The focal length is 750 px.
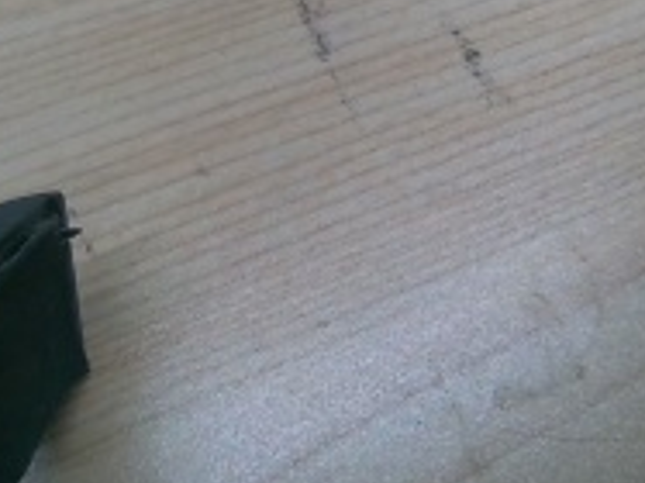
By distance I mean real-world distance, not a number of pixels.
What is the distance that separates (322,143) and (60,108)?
4.2 centimetres

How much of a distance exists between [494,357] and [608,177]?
33 millimetres

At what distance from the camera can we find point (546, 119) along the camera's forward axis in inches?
4.45

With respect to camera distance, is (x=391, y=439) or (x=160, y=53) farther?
(x=160, y=53)

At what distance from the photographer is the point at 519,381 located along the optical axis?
0.099 metres

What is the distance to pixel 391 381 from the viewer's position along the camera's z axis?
100 mm

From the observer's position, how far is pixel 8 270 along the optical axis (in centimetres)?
7.3

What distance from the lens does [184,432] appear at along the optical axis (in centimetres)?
9.9

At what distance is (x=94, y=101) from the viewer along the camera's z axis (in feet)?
0.385

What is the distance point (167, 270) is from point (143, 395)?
1.7cm

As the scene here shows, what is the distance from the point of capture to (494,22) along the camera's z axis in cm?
12.0

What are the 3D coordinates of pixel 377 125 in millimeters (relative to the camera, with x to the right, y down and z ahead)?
(9, -18, 114)

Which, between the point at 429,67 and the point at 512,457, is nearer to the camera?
the point at 512,457

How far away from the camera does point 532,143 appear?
0.112 metres

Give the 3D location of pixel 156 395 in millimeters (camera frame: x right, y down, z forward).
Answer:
(-22, 20, 101)

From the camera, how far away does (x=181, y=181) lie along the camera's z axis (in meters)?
0.112

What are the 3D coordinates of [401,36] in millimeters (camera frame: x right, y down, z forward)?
(13, -33, 119)

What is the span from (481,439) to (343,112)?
0.052 meters

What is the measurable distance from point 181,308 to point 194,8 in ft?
0.168
